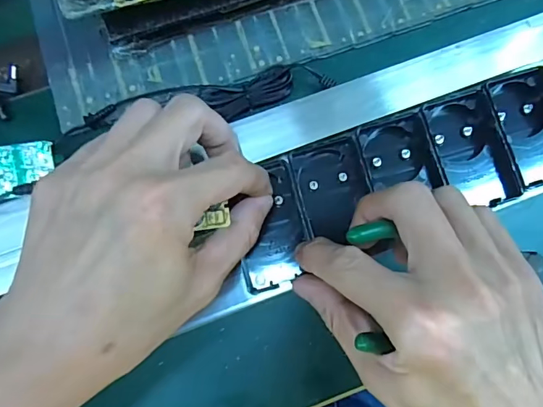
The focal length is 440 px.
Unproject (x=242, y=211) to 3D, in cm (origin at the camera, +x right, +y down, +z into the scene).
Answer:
(-1.6, 0.4, 24.5)

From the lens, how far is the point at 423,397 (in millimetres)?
186

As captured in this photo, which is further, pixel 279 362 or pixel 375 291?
pixel 279 362

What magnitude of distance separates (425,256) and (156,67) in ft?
0.84

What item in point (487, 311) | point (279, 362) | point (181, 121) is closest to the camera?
point (487, 311)

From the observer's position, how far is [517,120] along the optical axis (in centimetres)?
27.6

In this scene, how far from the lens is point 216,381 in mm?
327

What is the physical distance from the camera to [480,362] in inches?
6.93

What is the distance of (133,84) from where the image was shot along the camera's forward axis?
34.5 centimetres

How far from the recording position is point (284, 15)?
13.45 inches

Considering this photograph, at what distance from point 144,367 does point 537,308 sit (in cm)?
26.1

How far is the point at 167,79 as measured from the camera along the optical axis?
1.130 ft

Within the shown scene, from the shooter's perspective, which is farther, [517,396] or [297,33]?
[297,33]

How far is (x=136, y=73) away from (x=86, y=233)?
199 mm

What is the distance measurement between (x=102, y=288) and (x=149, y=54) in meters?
0.22

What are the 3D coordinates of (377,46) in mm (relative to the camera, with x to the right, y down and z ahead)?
(85, -126, 341)

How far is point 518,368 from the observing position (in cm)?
18.2

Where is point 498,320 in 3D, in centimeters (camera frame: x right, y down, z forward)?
(9.5, 4.8, 17.9)

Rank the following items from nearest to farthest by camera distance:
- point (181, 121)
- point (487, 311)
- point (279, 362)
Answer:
point (487, 311) → point (181, 121) → point (279, 362)

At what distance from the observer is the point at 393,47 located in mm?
342

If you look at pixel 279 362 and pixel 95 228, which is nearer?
pixel 95 228

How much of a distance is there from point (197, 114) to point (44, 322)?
11.0 cm

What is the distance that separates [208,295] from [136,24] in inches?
8.07
